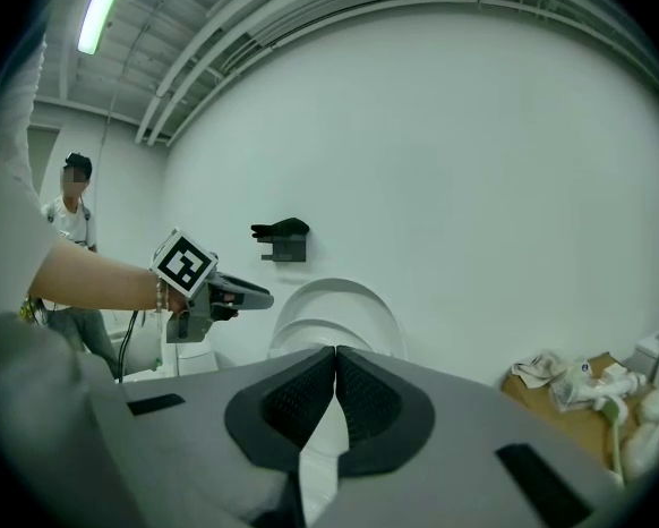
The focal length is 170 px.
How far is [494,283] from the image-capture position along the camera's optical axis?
1.225 feet

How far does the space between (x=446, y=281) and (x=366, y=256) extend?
10.20 inches

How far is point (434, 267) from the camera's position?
454mm

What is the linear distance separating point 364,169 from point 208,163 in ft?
3.851

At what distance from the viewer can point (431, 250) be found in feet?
1.493

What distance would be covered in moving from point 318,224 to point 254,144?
648mm

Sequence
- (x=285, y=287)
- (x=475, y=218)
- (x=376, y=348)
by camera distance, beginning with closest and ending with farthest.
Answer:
(x=376, y=348)
(x=475, y=218)
(x=285, y=287)

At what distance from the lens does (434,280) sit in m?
0.455

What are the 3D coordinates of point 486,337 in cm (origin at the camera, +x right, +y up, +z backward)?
(47.3, -22.7, -38.1)

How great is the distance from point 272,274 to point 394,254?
1.649 ft

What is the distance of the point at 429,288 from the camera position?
0.461 meters

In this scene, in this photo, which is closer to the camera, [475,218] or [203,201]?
[475,218]

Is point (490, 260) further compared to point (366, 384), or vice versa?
point (490, 260)

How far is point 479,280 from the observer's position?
39.4 centimetres

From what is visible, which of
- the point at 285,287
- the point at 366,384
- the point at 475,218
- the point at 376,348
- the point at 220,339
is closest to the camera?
the point at 366,384

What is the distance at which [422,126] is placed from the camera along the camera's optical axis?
437 mm

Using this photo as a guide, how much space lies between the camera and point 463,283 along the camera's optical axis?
416 millimetres

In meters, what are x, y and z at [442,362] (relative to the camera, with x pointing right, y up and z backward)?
(0.357, -0.318, -0.442)

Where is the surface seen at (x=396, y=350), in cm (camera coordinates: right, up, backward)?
(14.5, -19.0, -33.4)

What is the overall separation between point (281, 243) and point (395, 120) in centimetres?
61.6

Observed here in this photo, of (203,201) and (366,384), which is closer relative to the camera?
(366,384)

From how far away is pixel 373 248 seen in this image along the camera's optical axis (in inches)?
20.97

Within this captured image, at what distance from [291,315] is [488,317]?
0.580 meters
